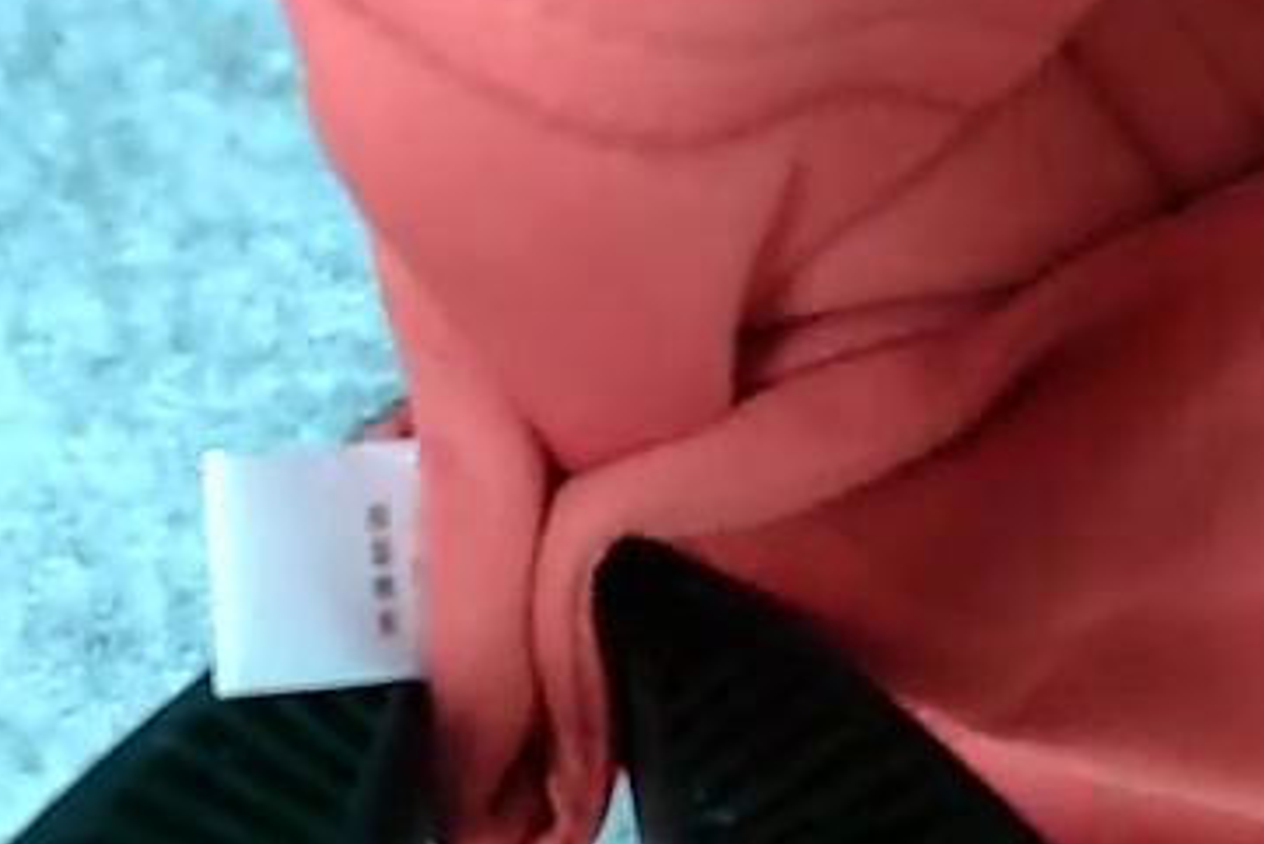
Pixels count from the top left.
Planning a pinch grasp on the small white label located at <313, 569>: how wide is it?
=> ~14 millimeters
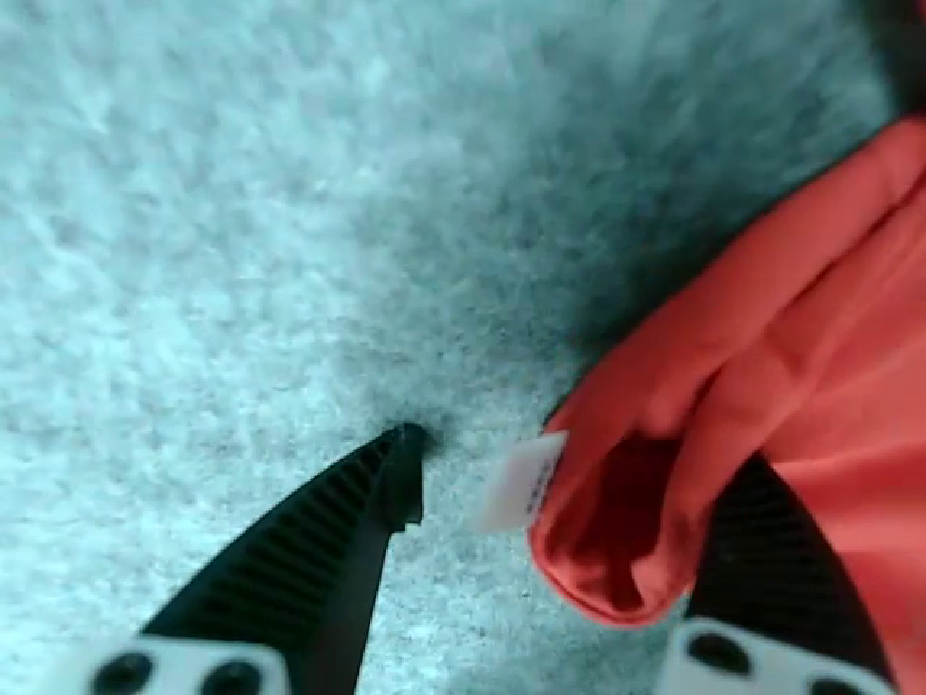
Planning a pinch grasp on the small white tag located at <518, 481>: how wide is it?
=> ~11 millimeters
